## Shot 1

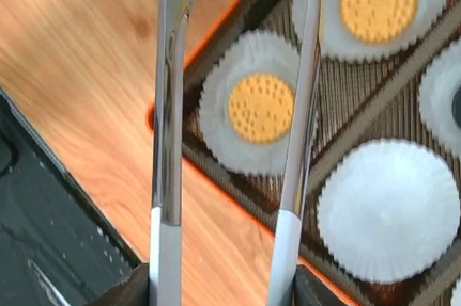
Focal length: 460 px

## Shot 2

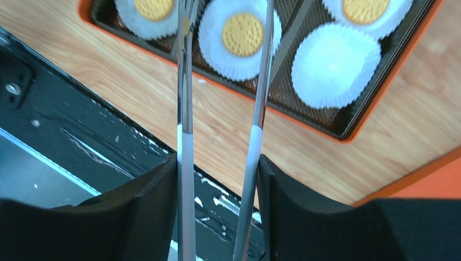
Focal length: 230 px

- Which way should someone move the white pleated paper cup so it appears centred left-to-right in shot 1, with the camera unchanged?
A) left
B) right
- A
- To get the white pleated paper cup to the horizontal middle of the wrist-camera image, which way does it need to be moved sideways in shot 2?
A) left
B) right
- A
